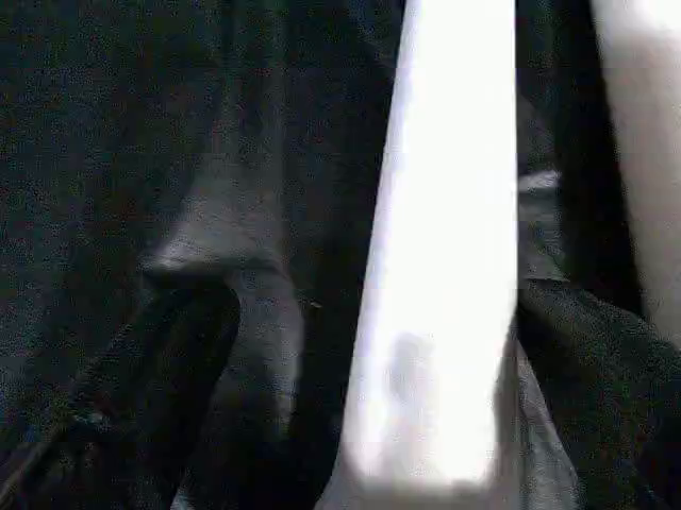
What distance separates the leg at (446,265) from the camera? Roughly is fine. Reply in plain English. The picture puts the leg at (446,265) at a depth of 10 centimeters.
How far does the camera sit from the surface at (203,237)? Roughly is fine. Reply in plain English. The surface at (203,237) has a depth from the camera of 16 centimeters.
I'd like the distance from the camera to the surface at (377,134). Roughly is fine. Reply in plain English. The range from the camera to the surface at (377,134) is 17 centimeters.
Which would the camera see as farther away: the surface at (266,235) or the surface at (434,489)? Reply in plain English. In terms of distance to the camera, between the surface at (266,235) and the surface at (434,489) the larger belongs to the surface at (266,235).
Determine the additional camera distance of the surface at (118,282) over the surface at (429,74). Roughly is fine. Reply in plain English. Subtracting the depth of the surface at (429,74) from that of the surface at (118,282) gives 3 centimeters.
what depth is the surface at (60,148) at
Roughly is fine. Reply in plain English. The picture puts the surface at (60,148) at a depth of 16 centimeters.
